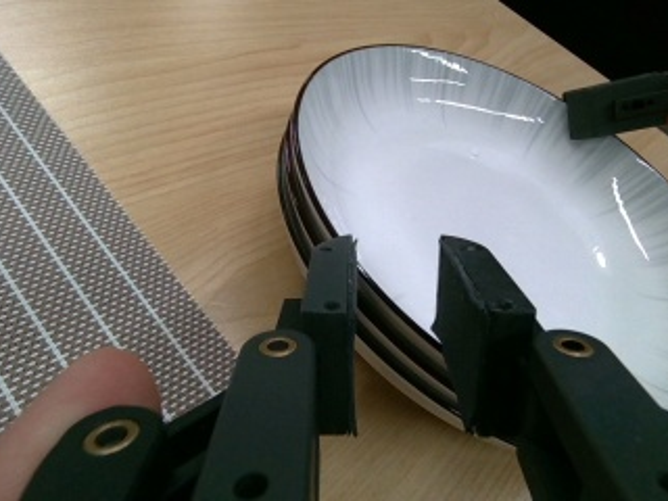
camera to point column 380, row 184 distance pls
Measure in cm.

18.0 cm.

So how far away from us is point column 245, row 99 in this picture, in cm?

Maybe 22.0 cm.

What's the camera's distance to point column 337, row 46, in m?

I'd say 0.288 m.

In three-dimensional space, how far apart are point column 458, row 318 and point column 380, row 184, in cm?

~10.4 cm

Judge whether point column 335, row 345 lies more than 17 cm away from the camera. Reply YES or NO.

NO

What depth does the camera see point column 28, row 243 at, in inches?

Approximately 5.5 in.

